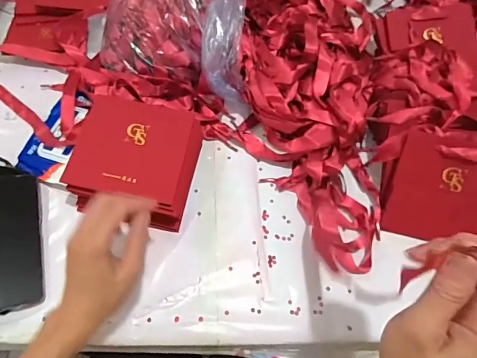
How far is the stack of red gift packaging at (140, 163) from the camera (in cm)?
52.7
